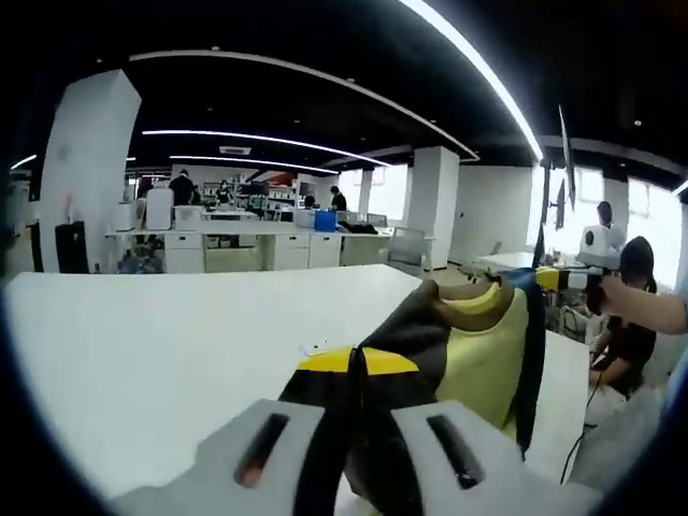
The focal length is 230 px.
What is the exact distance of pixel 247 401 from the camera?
11.18 inches

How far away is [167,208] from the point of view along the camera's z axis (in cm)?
149.6

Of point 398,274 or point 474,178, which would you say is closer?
point 398,274

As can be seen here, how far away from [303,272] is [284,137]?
14.361ft

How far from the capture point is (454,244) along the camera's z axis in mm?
4929

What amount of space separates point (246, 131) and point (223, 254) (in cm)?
252.4

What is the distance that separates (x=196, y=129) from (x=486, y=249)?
6.487 metres

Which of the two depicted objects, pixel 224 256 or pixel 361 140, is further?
pixel 361 140

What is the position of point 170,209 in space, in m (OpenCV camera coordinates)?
(-1.661, -0.392, 1.520)

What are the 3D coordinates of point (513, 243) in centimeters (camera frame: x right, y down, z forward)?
(327.3, -18.4, 383.0)

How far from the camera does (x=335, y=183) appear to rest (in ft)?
18.708

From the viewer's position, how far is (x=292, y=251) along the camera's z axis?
7.622ft

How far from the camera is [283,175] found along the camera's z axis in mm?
5515

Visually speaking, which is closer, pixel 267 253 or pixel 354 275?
pixel 354 275

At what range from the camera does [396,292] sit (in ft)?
2.934

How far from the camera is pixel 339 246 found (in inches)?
104.14

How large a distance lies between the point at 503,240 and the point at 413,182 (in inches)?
90.92
